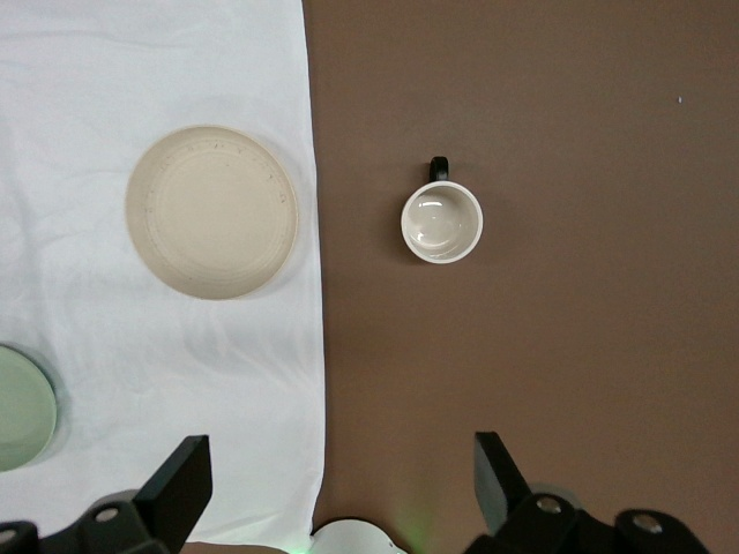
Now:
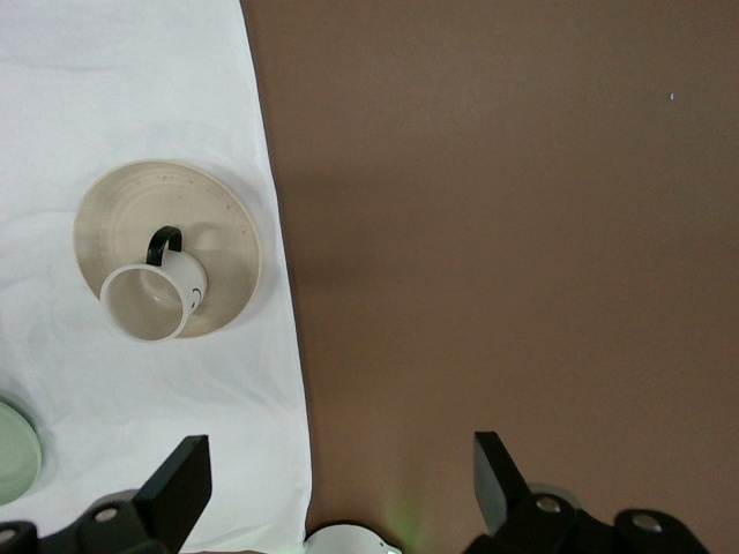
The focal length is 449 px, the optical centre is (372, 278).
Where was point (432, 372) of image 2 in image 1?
[452, 354]
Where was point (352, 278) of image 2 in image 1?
[381, 253]
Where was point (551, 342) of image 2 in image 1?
[570, 329]
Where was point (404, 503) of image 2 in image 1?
[416, 499]
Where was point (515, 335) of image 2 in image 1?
[535, 320]
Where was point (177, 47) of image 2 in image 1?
[242, 31]
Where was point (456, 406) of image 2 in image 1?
[475, 393]
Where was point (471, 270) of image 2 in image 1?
[495, 252]
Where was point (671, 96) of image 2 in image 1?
[679, 99]
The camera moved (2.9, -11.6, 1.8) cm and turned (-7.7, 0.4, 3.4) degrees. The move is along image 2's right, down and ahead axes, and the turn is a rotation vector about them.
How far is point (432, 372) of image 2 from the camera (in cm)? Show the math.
In image 1: (452, 354)
Lens distortion: small
Without the rotation = (452, 354) rotated by (7.7, -0.4, -3.4) degrees = (450, 288)
Shift in y = 288 - 372 = -84 px
Pixels from centre = 288 - 278 = 10 px
Depth = (focal length × move down - pixels from centre × move ahead) / shift = (449 × (-11.6) - 10 × 1.8) / (-84) = (-5208.4 - 18) / (-84) = -5226.4 / (-84) = 62.2 cm
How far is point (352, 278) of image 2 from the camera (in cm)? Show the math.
In image 1: (381, 253)
Lens distortion: small
Without the rotation = (381, 253) rotated by (7.7, -0.4, -3.4) degrees = (375, 191)
Shift in y = 191 - 278 = -87 px
Pixels from centre = 191 - 278 = -87 px
Depth = (focal length × move down - pixels from centre × move ahead) / shift = (449 × (-11.6) - (-87) × 1.8) / (-87) = (-5208.4 - (-156.6)) / (-87) = -5051.8 / (-87) = 58.1 cm
